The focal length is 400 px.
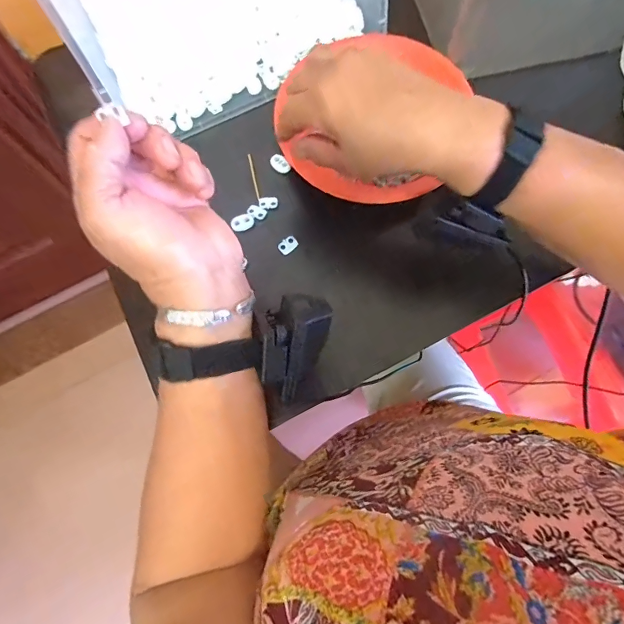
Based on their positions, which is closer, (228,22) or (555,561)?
(555,561)

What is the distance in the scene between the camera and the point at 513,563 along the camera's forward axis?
0.621 feet

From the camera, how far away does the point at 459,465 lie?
0.252 metres

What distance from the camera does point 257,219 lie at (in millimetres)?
398

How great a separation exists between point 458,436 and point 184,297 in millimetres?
216

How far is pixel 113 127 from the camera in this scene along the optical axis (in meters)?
0.210

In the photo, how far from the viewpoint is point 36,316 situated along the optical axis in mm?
1433

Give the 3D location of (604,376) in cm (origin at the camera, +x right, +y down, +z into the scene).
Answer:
(45.4, 10.0, 62.2)

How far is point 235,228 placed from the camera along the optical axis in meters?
0.391

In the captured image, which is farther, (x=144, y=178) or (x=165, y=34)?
(x=165, y=34)

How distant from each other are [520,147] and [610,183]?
67 millimetres

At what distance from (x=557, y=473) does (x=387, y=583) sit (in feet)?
0.362

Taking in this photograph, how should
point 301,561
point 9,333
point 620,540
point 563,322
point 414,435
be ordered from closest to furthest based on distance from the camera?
point 620,540
point 301,561
point 414,435
point 563,322
point 9,333

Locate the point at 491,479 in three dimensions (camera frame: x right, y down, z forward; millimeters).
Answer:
(104, 97, 232)

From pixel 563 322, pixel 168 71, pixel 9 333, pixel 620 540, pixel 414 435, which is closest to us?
pixel 620 540

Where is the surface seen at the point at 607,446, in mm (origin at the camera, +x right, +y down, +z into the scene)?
(173, 79, 235)

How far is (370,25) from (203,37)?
0.599ft

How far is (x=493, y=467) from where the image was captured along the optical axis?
0.784 ft

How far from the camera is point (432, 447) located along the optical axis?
30.1 centimetres

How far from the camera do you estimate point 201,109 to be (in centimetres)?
42.1

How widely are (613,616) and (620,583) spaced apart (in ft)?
0.047

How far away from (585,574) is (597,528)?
26 mm

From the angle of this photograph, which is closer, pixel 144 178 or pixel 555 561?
pixel 555 561
